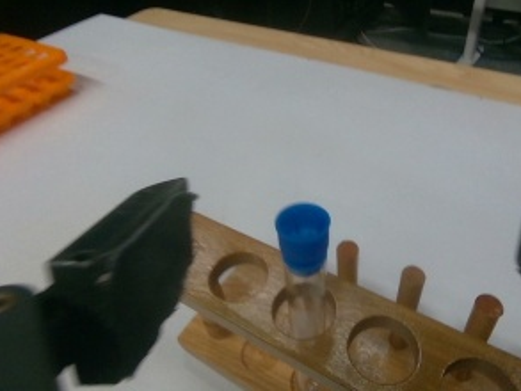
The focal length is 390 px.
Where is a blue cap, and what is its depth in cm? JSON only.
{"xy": [301, 223], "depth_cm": 11.6}
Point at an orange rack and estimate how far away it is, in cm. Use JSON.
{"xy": [4, 80], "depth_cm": 37.2}
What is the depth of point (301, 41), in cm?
54.7
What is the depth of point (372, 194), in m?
0.295
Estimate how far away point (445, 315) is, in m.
0.221
